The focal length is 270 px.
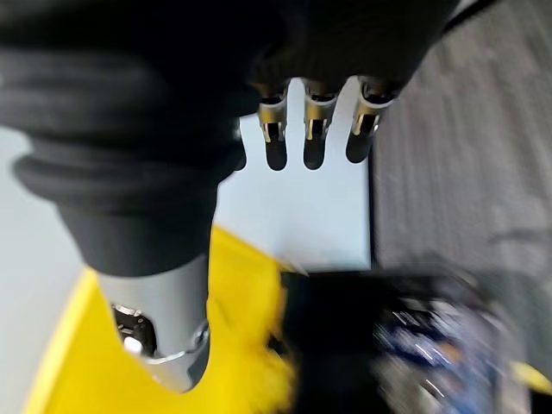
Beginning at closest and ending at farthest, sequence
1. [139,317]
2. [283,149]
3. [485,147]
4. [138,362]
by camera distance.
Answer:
[139,317]
[283,149]
[138,362]
[485,147]

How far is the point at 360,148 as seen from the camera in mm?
165

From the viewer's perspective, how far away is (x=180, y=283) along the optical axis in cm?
6.6

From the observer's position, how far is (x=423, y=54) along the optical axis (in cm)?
7.5

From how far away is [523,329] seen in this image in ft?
1.603

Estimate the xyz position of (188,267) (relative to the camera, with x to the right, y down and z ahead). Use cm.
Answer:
(-1.8, 1.1, 6.5)

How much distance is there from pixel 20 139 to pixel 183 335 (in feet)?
1.154

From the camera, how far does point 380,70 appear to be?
7.7 centimetres

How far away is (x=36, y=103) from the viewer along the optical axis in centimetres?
4.6

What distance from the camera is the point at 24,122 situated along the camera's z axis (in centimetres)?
4.7

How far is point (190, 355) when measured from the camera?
7.9cm

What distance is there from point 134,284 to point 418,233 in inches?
30.58

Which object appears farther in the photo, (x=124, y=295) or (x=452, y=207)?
(x=452, y=207)

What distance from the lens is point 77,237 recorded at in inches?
2.39

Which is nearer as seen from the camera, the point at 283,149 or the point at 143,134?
the point at 143,134

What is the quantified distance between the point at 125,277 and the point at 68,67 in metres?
0.041

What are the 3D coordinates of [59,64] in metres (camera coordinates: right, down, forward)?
(-0.032, -0.024, 0.042)

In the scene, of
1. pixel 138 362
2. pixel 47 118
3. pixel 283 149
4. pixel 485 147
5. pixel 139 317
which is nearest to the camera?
pixel 47 118

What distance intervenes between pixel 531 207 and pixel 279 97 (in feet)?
2.269

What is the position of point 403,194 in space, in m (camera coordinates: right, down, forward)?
(0.392, -0.073, 0.763)

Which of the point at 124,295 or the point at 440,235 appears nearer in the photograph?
the point at 124,295
